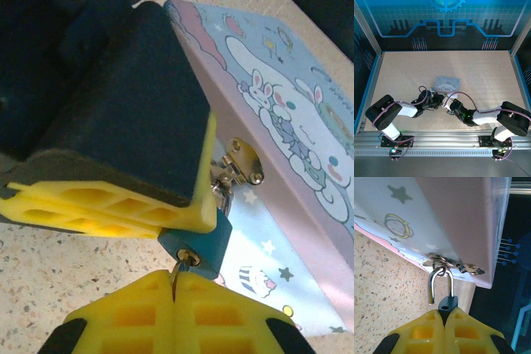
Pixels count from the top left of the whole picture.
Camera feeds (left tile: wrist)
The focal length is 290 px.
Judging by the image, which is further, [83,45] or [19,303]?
[19,303]

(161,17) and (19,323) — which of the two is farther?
(19,323)

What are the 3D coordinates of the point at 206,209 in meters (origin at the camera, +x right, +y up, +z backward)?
(0.009, -0.010, -0.086)

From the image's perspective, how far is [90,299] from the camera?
13.8 cm

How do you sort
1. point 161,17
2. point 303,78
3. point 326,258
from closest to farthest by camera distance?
point 161,17, point 326,258, point 303,78

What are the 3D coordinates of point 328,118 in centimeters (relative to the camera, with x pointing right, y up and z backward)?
(8.9, 3.5, -17.1)

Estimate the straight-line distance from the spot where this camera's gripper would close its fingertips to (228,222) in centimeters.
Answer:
3.2

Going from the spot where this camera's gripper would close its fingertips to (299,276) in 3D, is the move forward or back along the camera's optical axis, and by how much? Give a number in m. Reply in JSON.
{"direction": "forward", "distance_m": 0.032}

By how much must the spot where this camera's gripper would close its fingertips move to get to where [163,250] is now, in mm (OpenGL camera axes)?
(-7, -7, -75)

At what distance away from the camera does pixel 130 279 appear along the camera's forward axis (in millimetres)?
151

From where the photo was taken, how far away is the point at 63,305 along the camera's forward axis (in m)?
0.131

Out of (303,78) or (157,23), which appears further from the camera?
(303,78)

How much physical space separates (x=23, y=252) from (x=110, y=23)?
0.113 metres

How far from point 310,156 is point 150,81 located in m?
0.102

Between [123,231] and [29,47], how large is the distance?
0.198ft

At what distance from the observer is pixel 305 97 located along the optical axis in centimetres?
16.9

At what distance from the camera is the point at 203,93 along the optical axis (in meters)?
0.085

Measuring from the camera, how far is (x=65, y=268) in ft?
0.457

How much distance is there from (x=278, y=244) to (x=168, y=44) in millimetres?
94

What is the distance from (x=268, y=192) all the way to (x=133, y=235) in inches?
2.39

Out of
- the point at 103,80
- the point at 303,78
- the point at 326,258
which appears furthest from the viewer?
the point at 303,78

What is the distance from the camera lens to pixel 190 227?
0.300 ft

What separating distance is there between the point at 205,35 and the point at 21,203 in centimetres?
12.5

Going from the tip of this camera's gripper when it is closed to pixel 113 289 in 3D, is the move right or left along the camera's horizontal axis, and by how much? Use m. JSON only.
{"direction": "left", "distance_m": 0.031}

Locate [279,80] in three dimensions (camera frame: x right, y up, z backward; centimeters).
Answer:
(5.8, 5.4, -16.4)

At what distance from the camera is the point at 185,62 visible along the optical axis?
0.270 ft

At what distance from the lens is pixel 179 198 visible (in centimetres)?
6.6
